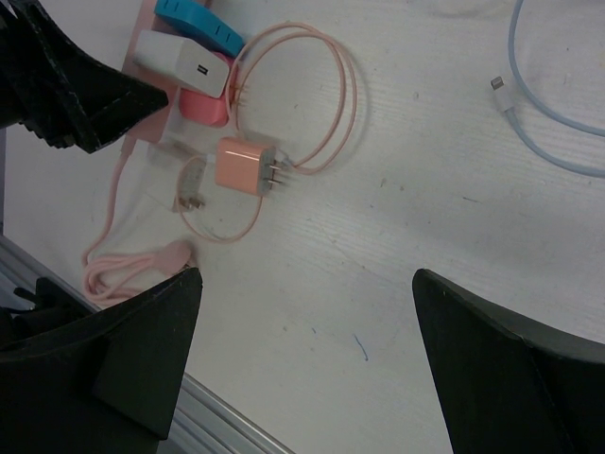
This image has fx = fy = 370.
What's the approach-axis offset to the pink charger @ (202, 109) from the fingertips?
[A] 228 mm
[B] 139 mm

[A]

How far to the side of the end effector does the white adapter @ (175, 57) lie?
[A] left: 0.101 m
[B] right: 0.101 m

[A]

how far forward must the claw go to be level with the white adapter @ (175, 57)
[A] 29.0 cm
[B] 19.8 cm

[B]

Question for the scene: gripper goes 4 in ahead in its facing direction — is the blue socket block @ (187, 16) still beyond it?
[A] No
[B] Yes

[B]

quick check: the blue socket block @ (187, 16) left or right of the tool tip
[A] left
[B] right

[A]

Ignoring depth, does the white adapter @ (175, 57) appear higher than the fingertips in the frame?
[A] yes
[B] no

[A]

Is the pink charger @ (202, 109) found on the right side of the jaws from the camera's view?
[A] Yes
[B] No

[B]

